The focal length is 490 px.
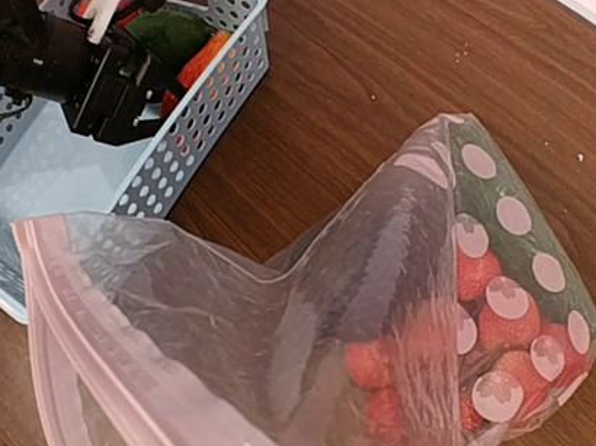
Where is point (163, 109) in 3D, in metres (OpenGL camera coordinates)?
(-0.102, 0.088, -0.363)

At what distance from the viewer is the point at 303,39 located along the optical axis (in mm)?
432

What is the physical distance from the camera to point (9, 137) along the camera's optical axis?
1.365 feet

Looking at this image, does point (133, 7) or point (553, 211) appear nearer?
point (133, 7)

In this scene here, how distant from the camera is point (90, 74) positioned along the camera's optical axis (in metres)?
0.292

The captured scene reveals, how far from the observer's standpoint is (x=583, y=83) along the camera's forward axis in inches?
15.28

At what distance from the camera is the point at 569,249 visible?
33.5cm

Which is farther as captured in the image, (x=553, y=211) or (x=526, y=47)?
(x=526, y=47)

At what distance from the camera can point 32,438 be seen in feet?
1.062

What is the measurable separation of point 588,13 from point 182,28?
15.78 inches

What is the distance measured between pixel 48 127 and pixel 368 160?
0.302 meters

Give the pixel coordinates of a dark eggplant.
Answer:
[385,268]

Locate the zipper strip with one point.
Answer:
[157, 400]

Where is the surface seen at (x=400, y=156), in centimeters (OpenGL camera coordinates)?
(7.4, 4.9, -34.9)

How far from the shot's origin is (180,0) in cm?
44.4

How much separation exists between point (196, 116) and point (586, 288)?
314 mm

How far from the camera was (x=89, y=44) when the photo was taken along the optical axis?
29.0 centimetres

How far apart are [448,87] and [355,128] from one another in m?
0.091

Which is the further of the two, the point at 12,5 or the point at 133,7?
the point at 133,7
